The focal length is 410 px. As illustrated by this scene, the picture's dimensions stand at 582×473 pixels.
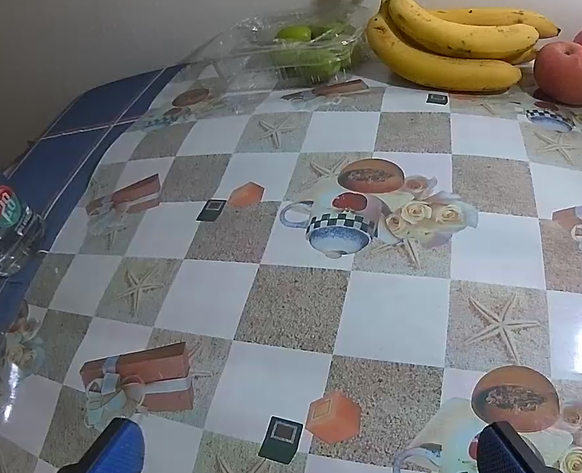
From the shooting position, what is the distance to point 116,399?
0.249 metres

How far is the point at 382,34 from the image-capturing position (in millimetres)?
401

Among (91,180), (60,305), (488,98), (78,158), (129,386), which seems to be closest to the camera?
(129,386)

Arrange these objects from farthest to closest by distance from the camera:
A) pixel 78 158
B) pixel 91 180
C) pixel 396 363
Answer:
pixel 78 158
pixel 91 180
pixel 396 363

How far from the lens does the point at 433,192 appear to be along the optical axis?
0.990ft

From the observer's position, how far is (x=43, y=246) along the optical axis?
0.389 meters

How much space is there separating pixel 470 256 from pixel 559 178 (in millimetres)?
120

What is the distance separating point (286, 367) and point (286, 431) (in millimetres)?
40

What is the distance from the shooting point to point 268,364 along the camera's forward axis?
24.1 centimetres

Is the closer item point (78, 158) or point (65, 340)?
point (65, 340)

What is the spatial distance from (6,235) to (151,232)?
181 mm

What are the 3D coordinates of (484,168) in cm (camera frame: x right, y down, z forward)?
(15.6, -6.0, 30.3)

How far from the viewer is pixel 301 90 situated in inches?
17.63

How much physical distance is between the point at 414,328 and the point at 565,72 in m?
0.314

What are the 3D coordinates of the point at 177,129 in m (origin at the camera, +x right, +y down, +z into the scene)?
(-0.130, -0.125, 0.444)

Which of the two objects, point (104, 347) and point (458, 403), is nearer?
point (458, 403)

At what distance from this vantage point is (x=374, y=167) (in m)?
0.333

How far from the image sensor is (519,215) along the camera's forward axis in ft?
0.882

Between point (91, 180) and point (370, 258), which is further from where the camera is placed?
point (91, 180)

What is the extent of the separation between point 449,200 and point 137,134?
1.211 feet

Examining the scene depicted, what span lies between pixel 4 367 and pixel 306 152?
0.346m

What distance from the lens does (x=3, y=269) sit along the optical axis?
1.224ft

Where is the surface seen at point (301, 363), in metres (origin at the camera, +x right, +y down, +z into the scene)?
(0.006, 0.076, 0.236)
